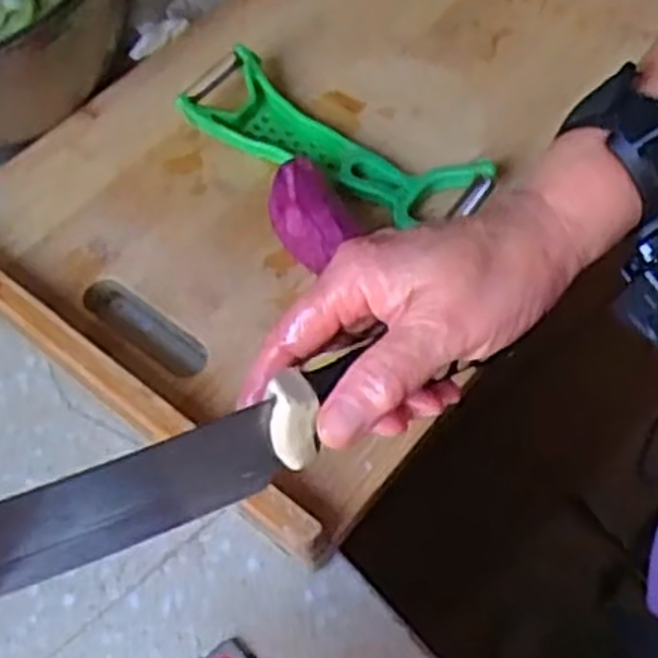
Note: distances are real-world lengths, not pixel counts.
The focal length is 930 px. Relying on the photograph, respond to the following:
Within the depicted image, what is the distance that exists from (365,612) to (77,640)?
129 mm

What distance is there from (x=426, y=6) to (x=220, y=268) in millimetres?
245

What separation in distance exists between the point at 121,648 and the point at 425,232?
0.23m

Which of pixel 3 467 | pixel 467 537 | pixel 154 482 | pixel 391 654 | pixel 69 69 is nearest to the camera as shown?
pixel 154 482

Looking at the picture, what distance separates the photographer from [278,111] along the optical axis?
1.827ft

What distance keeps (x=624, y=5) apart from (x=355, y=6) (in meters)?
0.18

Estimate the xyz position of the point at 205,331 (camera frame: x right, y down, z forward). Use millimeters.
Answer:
(-63, 1, 478)

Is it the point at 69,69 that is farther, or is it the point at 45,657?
the point at 69,69

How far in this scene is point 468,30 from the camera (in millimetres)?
597

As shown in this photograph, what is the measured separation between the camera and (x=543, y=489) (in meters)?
1.29

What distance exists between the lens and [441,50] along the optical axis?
0.59 meters

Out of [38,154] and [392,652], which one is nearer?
[392,652]

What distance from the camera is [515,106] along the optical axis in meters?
0.55

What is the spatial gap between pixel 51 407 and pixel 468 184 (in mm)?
250

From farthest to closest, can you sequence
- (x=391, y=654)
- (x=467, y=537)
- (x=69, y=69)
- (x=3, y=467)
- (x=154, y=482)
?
(x=467, y=537), (x=69, y=69), (x=3, y=467), (x=391, y=654), (x=154, y=482)

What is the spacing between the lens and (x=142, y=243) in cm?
51.2

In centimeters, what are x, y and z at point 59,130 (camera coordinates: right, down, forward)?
(-16.4, -12.1, 56.2)

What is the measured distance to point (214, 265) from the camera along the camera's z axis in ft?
1.64

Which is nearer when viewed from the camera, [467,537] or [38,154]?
[38,154]

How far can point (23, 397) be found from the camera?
491 millimetres

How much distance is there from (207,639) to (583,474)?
3.166 ft

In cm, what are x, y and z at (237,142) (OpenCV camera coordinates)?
(-5.5, -11.1, 54.7)

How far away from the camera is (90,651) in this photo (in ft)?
1.38
